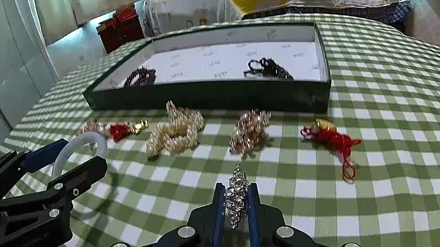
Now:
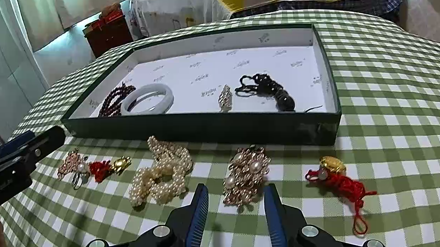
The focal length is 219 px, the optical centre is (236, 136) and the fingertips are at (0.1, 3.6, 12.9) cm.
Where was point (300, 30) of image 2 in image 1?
[303, 28]
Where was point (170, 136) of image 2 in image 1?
[186, 103]
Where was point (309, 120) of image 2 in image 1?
[304, 88]
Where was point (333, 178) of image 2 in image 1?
[324, 132]
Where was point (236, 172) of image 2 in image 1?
[242, 127]
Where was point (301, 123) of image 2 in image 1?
[298, 93]
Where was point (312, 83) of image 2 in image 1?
[311, 69]
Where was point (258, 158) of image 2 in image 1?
[260, 114]
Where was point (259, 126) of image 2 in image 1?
[262, 94]
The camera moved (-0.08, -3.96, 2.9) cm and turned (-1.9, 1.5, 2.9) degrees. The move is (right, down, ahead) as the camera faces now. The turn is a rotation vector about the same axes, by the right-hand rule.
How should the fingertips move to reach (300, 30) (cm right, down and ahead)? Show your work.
Match in image 1: (303, 28)
Lens distortion: too large to triangulate
Depth by eye ≈ 28.8 cm
Right of the camera ≈ 9.5 cm
Down from the camera ≈ -15.8 cm
Offset = (right, down, depth) - fingertips = (9.5, -15.8, 28.8) - (0.1, 3.6, 12.9) = (9.4, -19.4, 15.9) cm
Between the fingers? no
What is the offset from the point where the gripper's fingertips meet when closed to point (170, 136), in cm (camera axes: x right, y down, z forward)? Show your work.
Match in image 1: (186, 103)
Lens distortion: small
With the camera's turn undone = (186, 103) rotated by (1.9, -1.5, -2.9) degrees = (178, 98)
Disparity in y = 98 - 136 = -38 px
Pixels from centre = 98 - 136 = -38 px
Depth = (focal length * move down - pixels from centre * move ahead) / disparity = (219 * (-3.96) - (-38) * 2.9) / (-38) = (-867.24 - (-110.2)) / (-38) = -757.04 / (-38) = 19.9 cm
Right of the camera ≈ -6.2 cm
Down from the camera ≈ 0.0 cm
Offset = (right, down, depth) - fingertips = (-6.2, 0.0, 19.9) - (0.1, 3.6, 12.9) = (-6.3, -3.6, 7.0) cm
Between the fingers? no
